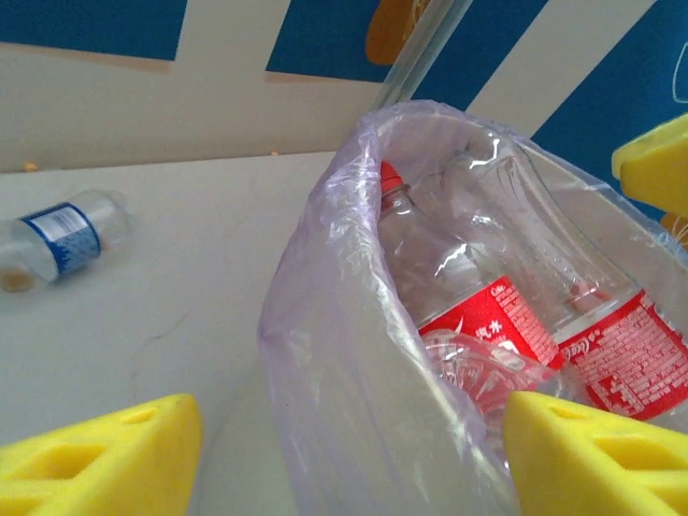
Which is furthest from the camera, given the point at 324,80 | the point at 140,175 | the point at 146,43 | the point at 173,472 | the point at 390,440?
the point at 324,80

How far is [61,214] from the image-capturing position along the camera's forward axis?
0.357 m

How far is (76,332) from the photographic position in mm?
360

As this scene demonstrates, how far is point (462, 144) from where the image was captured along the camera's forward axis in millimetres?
238

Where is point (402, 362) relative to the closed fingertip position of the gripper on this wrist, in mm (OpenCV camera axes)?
(13, -9, 12)

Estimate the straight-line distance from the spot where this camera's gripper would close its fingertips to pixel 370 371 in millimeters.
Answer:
18

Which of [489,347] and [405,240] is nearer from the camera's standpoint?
[489,347]

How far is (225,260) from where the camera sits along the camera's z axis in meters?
0.487

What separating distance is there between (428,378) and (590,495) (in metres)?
0.044

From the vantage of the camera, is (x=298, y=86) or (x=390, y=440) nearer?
(x=390, y=440)

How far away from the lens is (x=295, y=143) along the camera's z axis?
714mm

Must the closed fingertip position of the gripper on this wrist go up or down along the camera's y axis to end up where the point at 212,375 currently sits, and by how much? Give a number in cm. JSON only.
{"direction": "down", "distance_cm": 7.5}

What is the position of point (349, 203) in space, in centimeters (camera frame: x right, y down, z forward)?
(0.2, -1.7, 13.7)

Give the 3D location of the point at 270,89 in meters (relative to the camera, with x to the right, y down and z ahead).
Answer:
(-0.103, -0.233, 0.586)

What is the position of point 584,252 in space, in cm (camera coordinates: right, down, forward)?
(12.4, -0.3, 21.8)

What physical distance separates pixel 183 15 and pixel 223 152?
213 millimetres

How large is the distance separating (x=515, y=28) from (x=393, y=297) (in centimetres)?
64.8

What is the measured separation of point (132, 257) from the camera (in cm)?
43.3

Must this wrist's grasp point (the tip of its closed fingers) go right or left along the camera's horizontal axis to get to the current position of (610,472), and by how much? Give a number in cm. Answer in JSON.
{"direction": "right", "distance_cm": 3.6}

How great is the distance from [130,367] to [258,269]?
181mm

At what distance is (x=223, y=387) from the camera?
15.32 inches

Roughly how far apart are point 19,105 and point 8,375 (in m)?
0.260

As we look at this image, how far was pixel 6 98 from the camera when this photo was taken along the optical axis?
0.395m

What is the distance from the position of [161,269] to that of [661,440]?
17.52 inches

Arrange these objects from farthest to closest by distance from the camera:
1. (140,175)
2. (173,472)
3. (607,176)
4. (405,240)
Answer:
(607,176) → (140,175) → (405,240) → (173,472)

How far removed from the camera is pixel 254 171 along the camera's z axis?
24.40 inches

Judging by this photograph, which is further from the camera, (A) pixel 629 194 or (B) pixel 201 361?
(B) pixel 201 361
